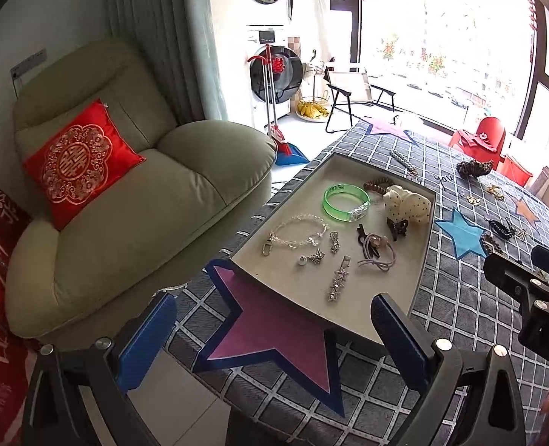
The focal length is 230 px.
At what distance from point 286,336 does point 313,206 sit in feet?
0.68

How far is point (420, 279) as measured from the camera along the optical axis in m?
0.23

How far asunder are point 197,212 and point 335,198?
0.34 m

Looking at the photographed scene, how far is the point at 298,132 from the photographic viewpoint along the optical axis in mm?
1806

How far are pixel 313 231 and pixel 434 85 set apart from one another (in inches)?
86.74

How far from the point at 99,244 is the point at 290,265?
0.50 metres

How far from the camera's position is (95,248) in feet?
1.53

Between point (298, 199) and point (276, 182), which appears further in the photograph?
point (276, 182)

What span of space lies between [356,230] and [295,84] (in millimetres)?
1822

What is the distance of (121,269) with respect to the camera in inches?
18.40

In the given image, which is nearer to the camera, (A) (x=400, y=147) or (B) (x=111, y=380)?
(B) (x=111, y=380)

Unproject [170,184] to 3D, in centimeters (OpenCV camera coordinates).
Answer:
(-27.7, -10.2, 57.2)

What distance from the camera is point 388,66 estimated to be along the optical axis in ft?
5.30

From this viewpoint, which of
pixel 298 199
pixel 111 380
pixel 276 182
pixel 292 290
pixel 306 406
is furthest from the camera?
pixel 276 182

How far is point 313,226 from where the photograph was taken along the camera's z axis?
33.5 cm

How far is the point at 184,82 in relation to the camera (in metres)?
0.81

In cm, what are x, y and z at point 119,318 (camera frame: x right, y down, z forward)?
(-42.0, 25.8, 48.9)

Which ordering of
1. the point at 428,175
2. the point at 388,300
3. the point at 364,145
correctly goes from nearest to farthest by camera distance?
the point at 388,300 → the point at 428,175 → the point at 364,145

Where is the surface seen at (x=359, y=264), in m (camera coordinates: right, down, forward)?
(0.111, 0.053, 0.286)

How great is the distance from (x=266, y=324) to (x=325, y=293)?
0.254 feet

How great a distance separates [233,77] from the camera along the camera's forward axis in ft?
3.17

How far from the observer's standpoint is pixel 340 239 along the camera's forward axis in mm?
316

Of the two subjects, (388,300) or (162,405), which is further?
(162,405)
